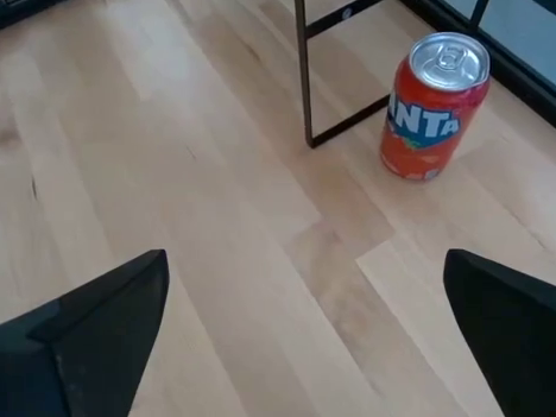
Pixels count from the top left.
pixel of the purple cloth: Not in view
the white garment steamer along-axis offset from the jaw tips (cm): White garment steamer not found
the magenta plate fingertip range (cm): Not in this picture
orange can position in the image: (x=430, y=107)
